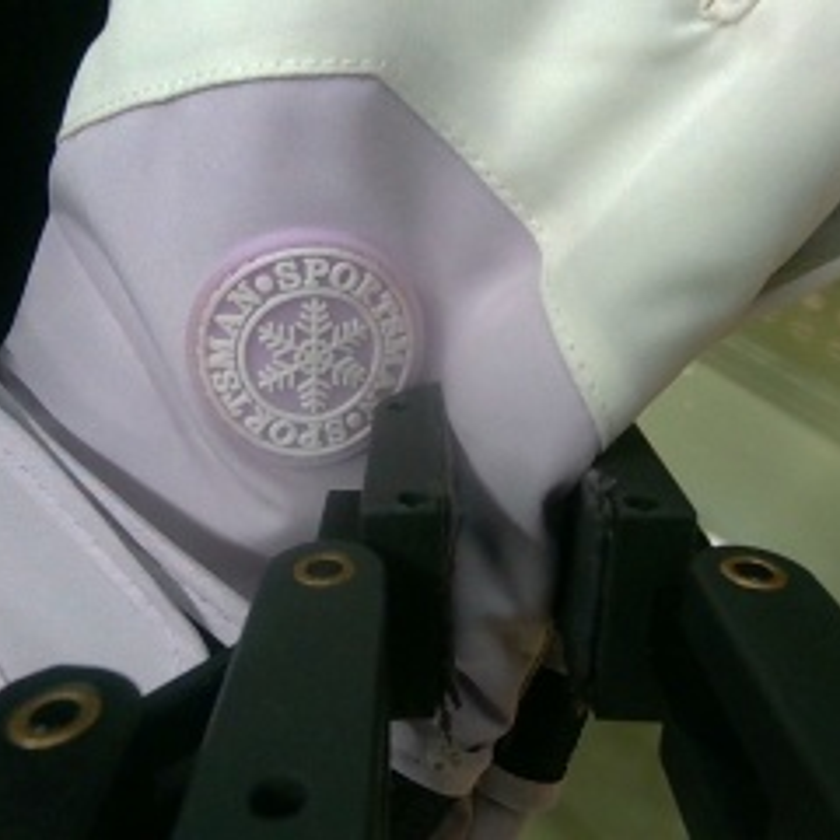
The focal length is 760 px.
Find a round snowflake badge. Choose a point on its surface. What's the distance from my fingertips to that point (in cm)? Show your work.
Where the fingertips would meet: pixel (479, 463), depth ≈ 11.2 cm
Round snowflake badge: pixel (306, 355), depth ≈ 9.1 cm
Ahead = object depth - fingertip depth = 9.1 - 11.2 = -2.1 cm
Right of the fingertips ≈ -2.2 cm
Down from the fingertips ≈ -1.4 cm
Straight-line distance = √(ahead² + right² + down²) = √((-2.1)² + (-2.2)² + (-1.4)²) = 3.3 cm
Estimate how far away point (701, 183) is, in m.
0.08
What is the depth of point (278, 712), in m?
0.05
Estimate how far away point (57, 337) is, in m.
0.10
